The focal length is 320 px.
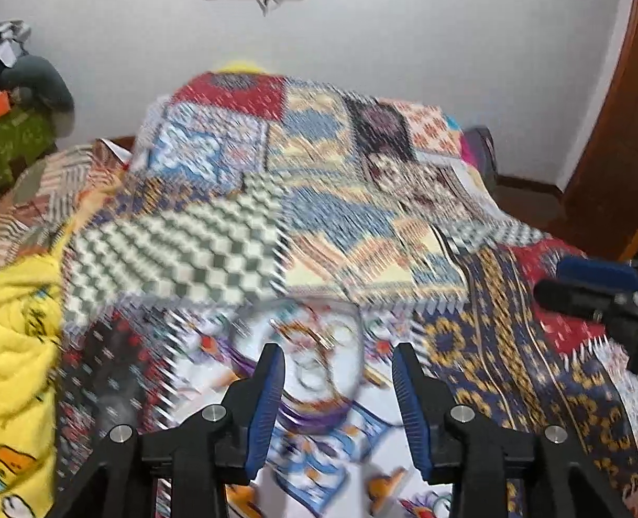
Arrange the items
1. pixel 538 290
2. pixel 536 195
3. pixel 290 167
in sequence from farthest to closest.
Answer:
pixel 536 195, pixel 290 167, pixel 538 290

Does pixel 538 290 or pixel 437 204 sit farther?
pixel 437 204

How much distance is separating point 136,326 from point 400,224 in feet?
0.891

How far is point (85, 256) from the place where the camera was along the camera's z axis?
0.290m

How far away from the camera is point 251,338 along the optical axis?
21.6cm

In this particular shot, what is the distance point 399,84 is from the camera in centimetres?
132.9

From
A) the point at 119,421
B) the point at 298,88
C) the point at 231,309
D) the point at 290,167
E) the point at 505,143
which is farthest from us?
the point at 505,143

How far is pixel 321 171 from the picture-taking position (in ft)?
1.825

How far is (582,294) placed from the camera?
115 millimetres

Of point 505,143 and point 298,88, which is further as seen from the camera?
point 505,143

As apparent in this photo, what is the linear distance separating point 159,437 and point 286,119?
2.154 feet

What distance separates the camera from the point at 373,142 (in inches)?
24.95

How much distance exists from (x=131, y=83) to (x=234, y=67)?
490mm

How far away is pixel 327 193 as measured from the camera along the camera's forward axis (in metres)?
0.402

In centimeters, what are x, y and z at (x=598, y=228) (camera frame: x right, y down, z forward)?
(167.8, -21.0, 138.9)

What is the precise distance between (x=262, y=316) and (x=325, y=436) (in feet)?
0.316

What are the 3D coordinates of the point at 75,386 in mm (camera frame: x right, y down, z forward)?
(-222, 110, 210)

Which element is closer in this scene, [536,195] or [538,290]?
[538,290]

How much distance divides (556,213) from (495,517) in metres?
2.294

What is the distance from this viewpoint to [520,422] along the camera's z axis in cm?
20.4

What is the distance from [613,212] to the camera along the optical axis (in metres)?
1.272

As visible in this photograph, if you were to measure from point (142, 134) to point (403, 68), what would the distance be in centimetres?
122.2

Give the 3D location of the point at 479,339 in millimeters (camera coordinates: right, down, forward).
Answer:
(148, 74, 265)
